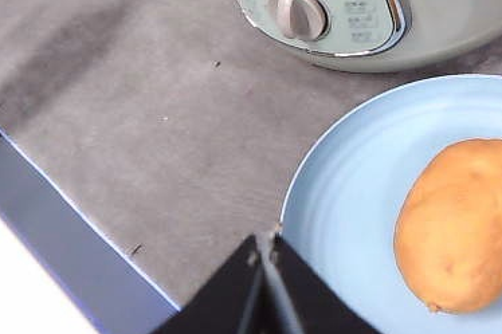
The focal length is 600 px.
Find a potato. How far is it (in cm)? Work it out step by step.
Location: (463, 223)
Edge pixels: (454, 311), (471, 140)
Apparent size = √((471 - 454)² + (311 - 140)²) = 172 px
Actual size ≈ 8.6 cm
Depth = focal length · actual size / apparent size = 600 · 8.6 / 172 = 30.0 cm
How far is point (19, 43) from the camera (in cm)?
57.8
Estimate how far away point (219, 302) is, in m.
0.097
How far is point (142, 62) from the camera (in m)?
0.509
